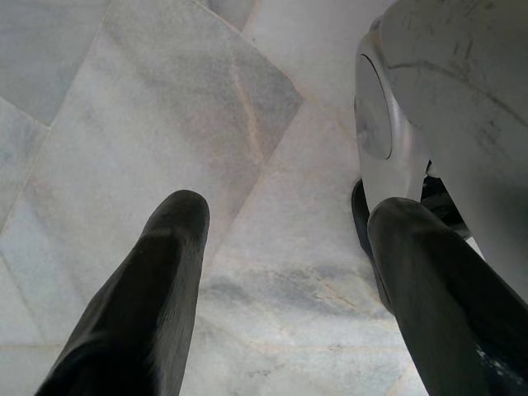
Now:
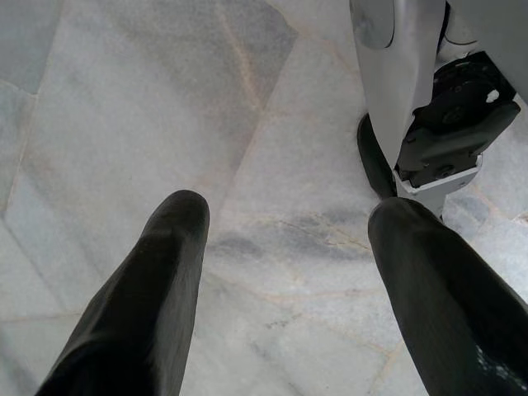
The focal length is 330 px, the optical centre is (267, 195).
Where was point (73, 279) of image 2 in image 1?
[58, 308]
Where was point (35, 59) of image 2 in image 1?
[54, 94]
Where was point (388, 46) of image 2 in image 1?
[386, 158]
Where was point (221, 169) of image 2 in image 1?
[220, 216]
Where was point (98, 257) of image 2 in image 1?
[87, 289]
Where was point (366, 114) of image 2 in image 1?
[360, 180]
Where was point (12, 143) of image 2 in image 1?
[18, 170]
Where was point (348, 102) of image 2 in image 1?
[345, 166]
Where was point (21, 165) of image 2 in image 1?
[23, 191]
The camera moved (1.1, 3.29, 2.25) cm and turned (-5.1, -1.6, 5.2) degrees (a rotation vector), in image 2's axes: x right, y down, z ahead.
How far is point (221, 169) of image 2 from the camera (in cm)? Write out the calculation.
Match in image 1: (220, 216)
Lens distortion: small
Without the rotation = (220, 216) rotated by (5.1, 1.6, -5.2) degrees = (230, 190)
Shift in y = 190 − 169 = 21 px
Pixels from centre = 190 − 195 = -5 px
Depth = (focal length × move down − pixels from centre × move ahead) / shift = (330 × 3.29 − (-5) × 2.25) / 21 = (1085.7 − (-11.25)) / 21 = 1096.95 / 21 = 52.2 cm
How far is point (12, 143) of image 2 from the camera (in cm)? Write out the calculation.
Match in image 1: (18, 170)
Lens distortion: small
Without the rotation = (18, 170) rotated by (5.1, 1.6, -5.2) degrees = (28, 163)
Shift in y = 163 − 143 = 20 px
Pixels from centre = 163 − 195 = -32 px
Depth = (focal length × move down − pixels from centre × move ahead) / shift = (330 × 3.29 − (-32) × 2.25) / 20 = (1085.7 − (-72)) / 20 = 1157.7 / 20 = 57.9 cm
